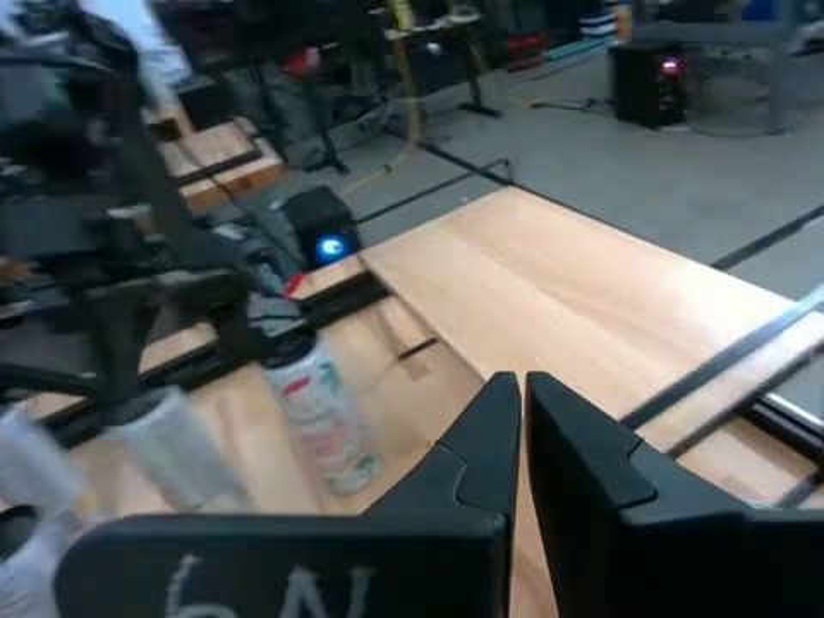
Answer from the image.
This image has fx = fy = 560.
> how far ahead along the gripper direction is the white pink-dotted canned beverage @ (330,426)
10.7 inches ahead.
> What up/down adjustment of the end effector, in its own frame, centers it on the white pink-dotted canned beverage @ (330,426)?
Go 7.1 inches down.
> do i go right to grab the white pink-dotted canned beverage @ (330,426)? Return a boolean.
false
